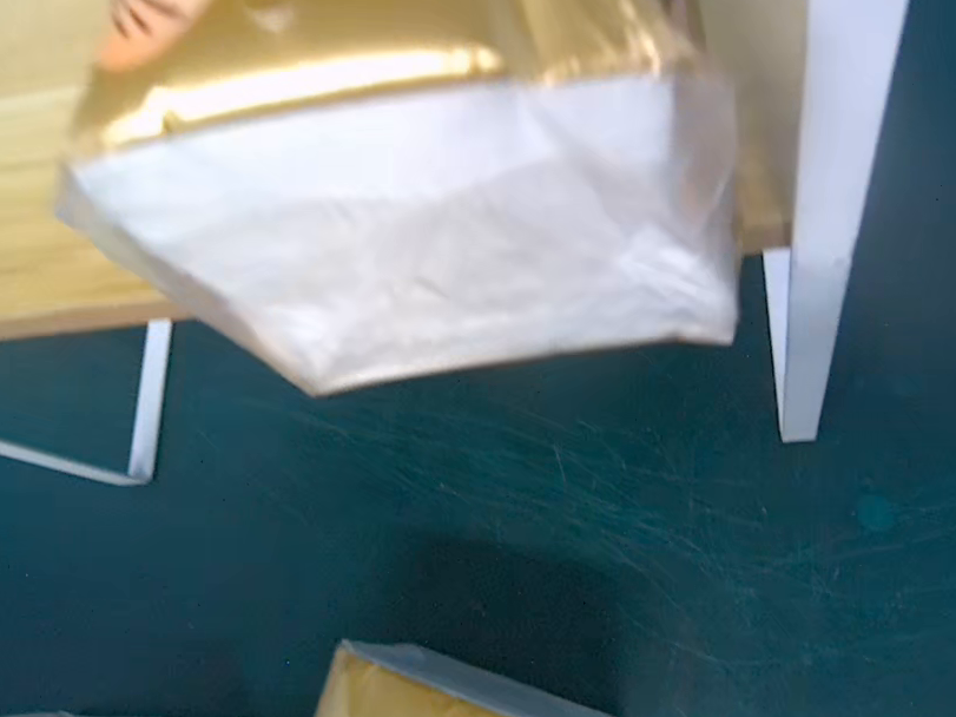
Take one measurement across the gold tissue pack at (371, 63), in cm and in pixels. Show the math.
True size ≈ 6.7 cm
Opposite edges: (94, 63), (704, 63)
Size in pixels = 704 − 94 = 610 px
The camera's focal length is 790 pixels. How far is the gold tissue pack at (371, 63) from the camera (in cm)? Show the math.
Distance from the camera = focal length × true size / size in pixels = 790 × 6.7 / 610 = 8.7 cm
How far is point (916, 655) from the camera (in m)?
0.272
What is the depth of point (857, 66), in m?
0.117
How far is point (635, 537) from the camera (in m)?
0.304
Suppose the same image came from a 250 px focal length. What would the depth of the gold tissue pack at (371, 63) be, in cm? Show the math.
Distance from the camera = focal length × true size / size in pixels = 250 × 6.7 / 610 = 2.7 cm
